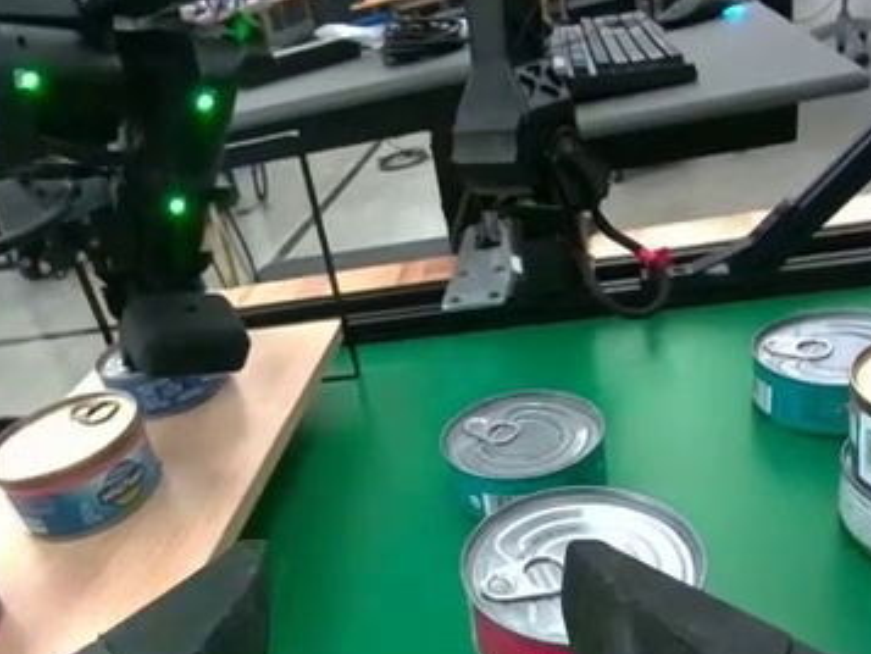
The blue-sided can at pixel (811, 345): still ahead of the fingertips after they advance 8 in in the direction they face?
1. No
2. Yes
2
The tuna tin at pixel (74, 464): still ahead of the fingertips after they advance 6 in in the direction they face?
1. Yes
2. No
1
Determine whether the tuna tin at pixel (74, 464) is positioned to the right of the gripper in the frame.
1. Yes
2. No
2
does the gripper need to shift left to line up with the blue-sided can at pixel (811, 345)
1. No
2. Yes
1
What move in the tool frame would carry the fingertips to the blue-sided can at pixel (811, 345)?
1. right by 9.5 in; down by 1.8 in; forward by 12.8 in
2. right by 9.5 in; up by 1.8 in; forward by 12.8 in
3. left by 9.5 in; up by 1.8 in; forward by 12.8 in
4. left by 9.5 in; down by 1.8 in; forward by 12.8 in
1
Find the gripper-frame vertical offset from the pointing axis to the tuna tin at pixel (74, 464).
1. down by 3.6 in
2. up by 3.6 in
1
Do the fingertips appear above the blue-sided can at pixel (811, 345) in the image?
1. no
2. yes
1
